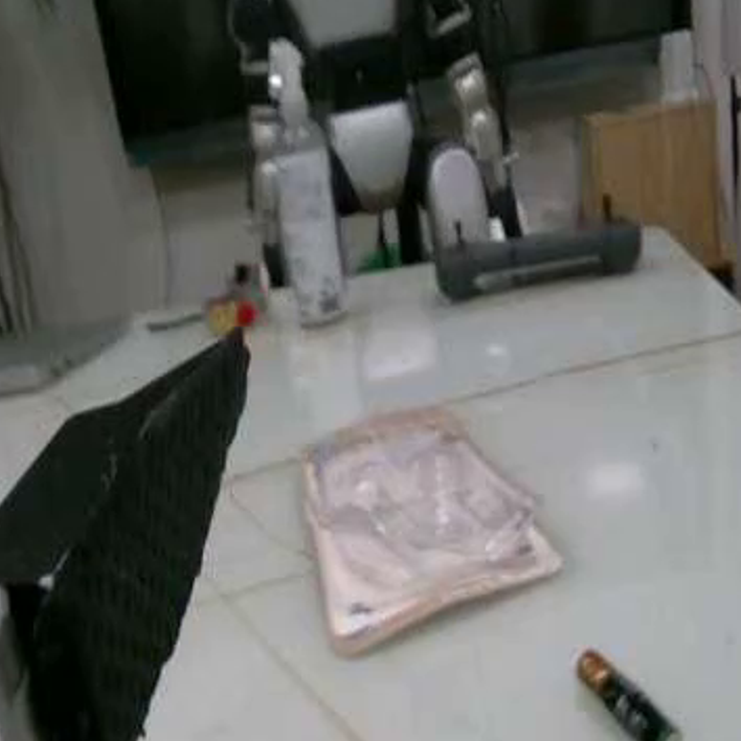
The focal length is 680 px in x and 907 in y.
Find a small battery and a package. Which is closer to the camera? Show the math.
Small battery: at (624, 700), depth ≈ 21.3 cm
Package: at (419, 530), depth ≈ 32.5 cm
Comparison: 21.3 < 32.5
Closer to the camera: small battery
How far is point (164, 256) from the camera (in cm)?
256.7
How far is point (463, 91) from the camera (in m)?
1.015
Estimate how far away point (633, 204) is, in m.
2.068
